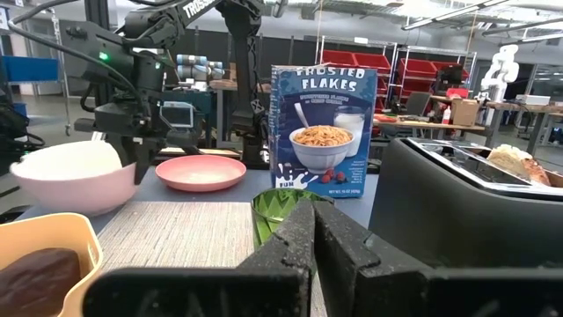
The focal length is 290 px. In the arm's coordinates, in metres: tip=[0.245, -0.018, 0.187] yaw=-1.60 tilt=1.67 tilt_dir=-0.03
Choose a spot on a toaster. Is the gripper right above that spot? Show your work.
Toaster: pixel (457, 207)
Spot straight below the gripper: below the image
Error right in the image ≈ 0.120 m
Error up in the image ≈ 0.091 m
Image right, in the arm's axes = (cos(yaw), sin(yaw)) = (cos(-1.60), sin(-1.60)) = (-0.029, -1.000)
Image up, in the arm's axes = (-sin(yaw), cos(yaw)) = (1.000, -0.029)
Move = error right × image right + error up × image up = 0.120 × (-0.029, -1.000) + 0.091 × (1.000, -0.029) = (0.088, -0.123) m
Target = tip + move = (0.245, -0.018) + (0.088, -0.123) = (0.333, -0.141) m
Distance to move = √(0.088² + (-0.123)²) = 0.151 m
Lined up (within 0.02 m)? 0.151 ≥ 0.02, so no
